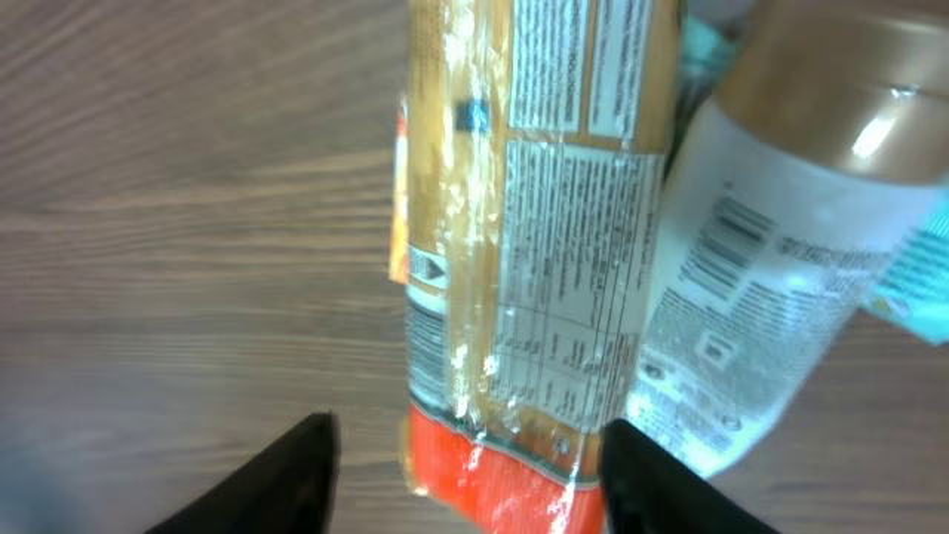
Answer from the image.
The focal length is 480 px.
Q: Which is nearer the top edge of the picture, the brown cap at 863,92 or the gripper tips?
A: the brown cap at 863,92
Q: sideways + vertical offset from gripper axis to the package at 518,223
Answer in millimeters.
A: 13 mm to the right and 26 mm up
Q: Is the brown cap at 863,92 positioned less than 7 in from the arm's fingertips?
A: yes
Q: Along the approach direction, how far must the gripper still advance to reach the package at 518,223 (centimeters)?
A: 5.6 cm
